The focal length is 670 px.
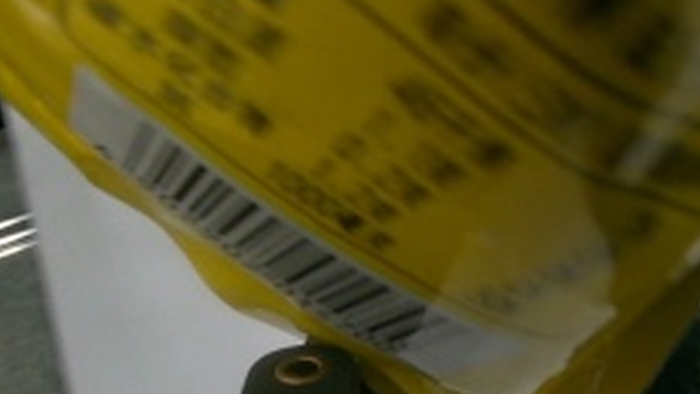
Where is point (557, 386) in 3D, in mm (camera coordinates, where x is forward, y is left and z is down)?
(69, -23, 21)

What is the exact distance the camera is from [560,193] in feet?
0.161

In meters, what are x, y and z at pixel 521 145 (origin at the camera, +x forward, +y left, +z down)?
(0.047, -0.012, -0.004)

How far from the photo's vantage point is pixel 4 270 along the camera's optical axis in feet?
3.654

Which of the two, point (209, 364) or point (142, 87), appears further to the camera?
point (209, 364)

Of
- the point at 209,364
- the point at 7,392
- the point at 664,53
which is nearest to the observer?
the point at 664,53

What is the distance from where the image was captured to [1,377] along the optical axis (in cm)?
98.3

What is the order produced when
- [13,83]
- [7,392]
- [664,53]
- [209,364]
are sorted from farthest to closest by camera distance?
[7,392]
[209,364]
[13,83]
[664,53]

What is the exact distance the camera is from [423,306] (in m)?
0.062

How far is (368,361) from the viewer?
0.075 metres

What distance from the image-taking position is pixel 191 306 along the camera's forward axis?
223 millimetres

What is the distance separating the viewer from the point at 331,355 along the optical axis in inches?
2.92

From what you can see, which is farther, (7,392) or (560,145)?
(7,392)

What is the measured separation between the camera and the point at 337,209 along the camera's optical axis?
2.20 inches

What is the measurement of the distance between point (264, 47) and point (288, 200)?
1.4 centimetres

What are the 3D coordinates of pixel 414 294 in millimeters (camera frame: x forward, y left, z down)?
(61, -6, 9)

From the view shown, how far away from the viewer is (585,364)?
2.60 inches

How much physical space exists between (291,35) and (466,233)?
21mm

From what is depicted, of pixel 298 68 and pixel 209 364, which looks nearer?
pixel 298 68

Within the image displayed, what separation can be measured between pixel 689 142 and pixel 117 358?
0.662 ft

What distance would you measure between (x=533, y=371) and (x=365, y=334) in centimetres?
1.8
